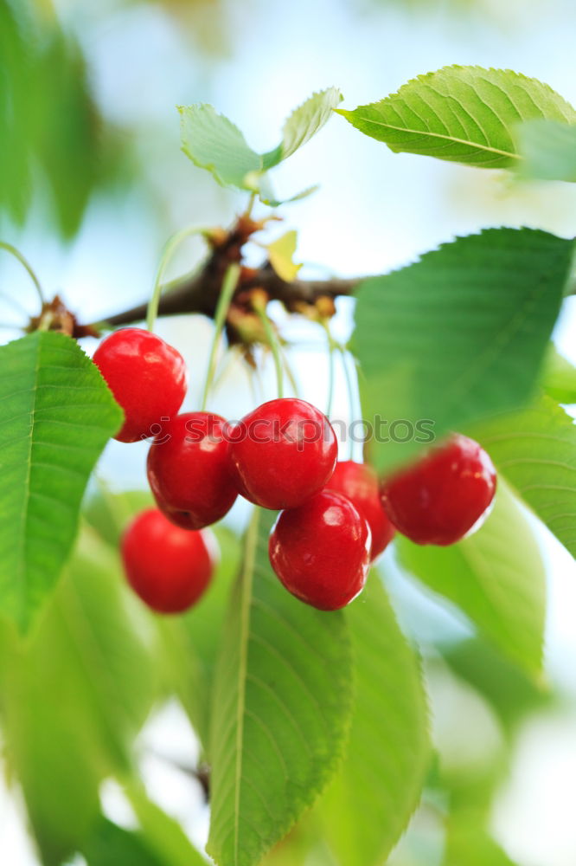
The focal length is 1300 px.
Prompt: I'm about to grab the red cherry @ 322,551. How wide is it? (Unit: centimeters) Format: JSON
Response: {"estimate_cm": 2.1}

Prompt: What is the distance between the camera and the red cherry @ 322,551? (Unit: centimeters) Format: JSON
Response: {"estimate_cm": 23.0}

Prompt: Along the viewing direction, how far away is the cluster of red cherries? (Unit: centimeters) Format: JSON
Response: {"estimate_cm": 22.3}

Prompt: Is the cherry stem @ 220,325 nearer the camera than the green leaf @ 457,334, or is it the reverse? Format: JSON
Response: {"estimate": "green leaf"}

